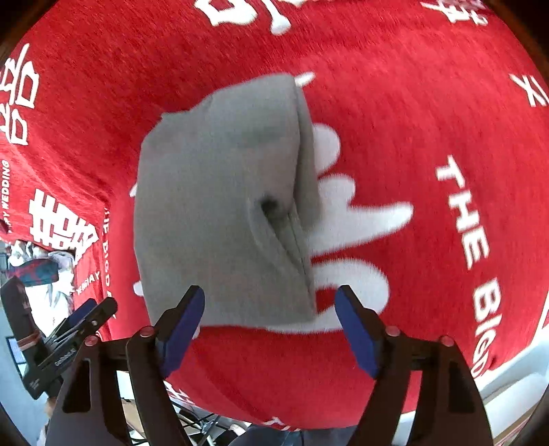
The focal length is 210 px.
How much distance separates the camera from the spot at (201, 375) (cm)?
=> around 22.7 centimeters
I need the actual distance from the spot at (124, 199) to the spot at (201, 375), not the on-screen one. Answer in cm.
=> around 38.3 centimeters
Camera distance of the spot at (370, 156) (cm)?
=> around 17.4 centimeters
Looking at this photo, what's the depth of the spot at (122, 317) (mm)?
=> around 350 millimeters
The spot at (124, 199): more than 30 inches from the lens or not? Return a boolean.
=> false
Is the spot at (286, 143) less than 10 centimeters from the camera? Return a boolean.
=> false
